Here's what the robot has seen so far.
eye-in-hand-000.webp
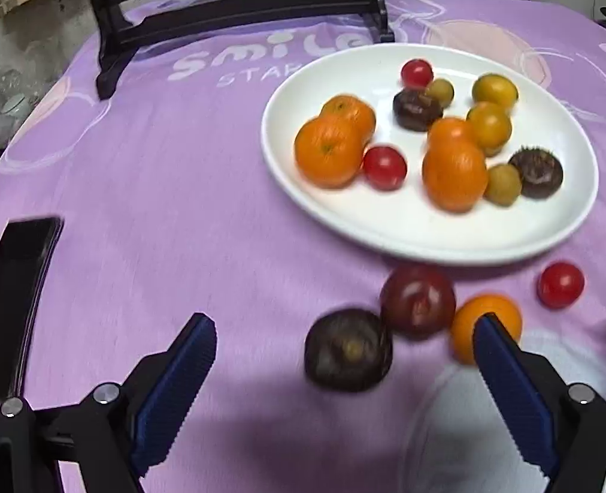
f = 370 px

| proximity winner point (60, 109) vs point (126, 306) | Point (126, 306) |
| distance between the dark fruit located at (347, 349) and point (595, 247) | 0.196 meters |
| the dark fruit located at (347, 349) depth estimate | 0.170 meters |
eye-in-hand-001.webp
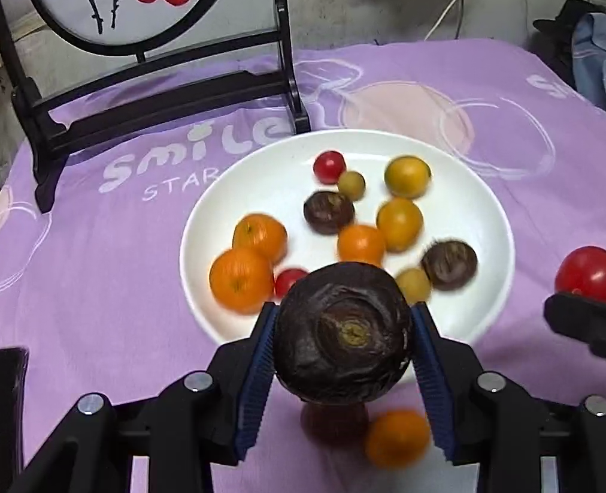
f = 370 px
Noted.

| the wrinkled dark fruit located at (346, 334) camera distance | 0.105 meters |
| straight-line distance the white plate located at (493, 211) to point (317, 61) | 0.376 meters |
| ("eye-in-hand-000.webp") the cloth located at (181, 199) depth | 0.260 meters |
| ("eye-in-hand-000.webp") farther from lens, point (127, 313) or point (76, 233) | Point (76, 233) |
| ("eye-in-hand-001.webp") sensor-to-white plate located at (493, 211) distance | 0.270 meters |
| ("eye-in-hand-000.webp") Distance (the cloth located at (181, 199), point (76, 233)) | 0.094 meters |
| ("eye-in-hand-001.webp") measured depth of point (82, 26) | 0.324 meters |
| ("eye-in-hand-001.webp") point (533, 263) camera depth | 0.267 meters |
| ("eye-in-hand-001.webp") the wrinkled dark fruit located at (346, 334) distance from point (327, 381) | 0.015 meters |
